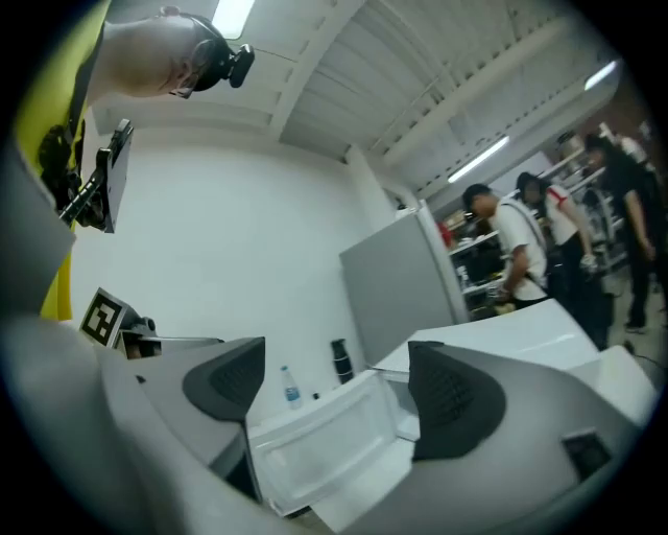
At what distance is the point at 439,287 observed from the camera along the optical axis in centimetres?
58.3

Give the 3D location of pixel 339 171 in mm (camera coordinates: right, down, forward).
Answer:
(49, -1060, 1614)

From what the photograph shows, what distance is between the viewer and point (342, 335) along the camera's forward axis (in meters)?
0.902

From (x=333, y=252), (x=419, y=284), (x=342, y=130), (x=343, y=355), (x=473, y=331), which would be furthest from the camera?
(x=342, y=130)

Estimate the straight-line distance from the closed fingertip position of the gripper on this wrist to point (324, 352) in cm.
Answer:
81.2

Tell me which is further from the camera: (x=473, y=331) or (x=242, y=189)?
(x=242, y=189)

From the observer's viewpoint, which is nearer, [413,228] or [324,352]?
[413,228]

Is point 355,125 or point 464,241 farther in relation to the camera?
point 464,241

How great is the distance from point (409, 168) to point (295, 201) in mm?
2360

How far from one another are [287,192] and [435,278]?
43.01 inches

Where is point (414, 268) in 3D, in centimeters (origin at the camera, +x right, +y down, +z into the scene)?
(35.4, 0.7, 65.8)

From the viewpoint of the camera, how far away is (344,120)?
1357 mm

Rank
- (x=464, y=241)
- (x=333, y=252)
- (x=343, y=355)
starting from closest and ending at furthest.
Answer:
(x=343, y=355)
(x=333, y=252)
(x=464, y=241)

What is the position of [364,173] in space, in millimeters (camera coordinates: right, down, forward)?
(324, -1017, 1577)

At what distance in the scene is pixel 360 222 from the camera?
143.7 centimetres

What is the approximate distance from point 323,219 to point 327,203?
208 mm

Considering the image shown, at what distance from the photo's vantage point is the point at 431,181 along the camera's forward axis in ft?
9.208

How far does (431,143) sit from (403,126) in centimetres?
68.9

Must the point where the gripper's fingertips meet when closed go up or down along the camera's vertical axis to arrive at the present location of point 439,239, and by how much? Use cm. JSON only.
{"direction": "up", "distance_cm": 16.1}

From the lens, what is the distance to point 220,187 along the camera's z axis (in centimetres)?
80.2

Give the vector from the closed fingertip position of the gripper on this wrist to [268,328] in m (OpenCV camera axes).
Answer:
(-0.314, 0.247, 0.592)

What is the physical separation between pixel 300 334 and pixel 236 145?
1493mm

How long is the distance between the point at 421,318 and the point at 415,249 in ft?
1.014

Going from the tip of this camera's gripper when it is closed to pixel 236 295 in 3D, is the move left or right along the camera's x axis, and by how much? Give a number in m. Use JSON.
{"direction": "left", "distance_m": 0.462}

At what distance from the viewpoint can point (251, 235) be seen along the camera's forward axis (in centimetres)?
81.6

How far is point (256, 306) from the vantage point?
704 mm

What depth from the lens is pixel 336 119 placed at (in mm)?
1330
